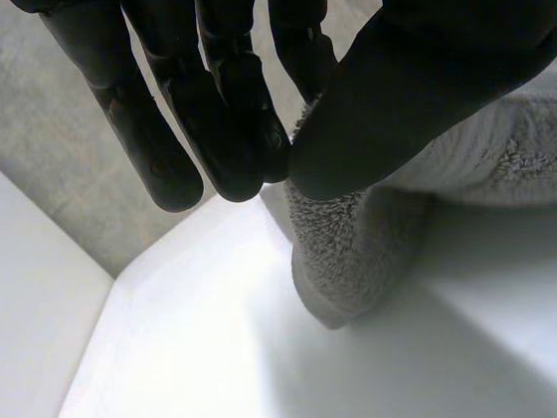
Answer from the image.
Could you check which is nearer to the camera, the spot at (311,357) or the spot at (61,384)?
the spot at (311,357)
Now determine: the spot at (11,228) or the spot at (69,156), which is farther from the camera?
the spot at (69,156)
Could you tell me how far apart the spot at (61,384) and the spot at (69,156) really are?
about 34.2 cm
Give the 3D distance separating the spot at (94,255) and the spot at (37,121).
about 22.2 cm
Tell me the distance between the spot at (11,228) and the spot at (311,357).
about 46.6 cm
